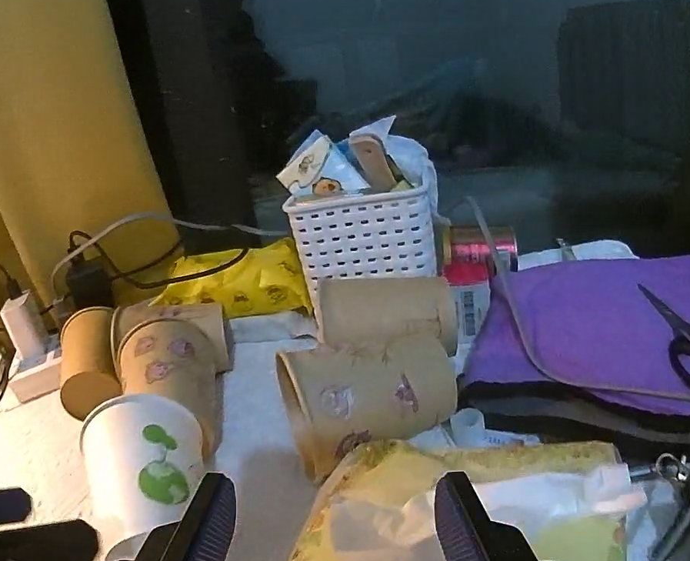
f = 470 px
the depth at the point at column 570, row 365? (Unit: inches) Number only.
9.6

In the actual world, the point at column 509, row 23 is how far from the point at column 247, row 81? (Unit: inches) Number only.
12.1

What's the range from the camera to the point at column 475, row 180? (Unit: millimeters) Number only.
543

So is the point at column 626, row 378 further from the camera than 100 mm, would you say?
yes

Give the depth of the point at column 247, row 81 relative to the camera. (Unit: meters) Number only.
0.433

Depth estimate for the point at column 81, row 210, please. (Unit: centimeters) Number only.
39.2

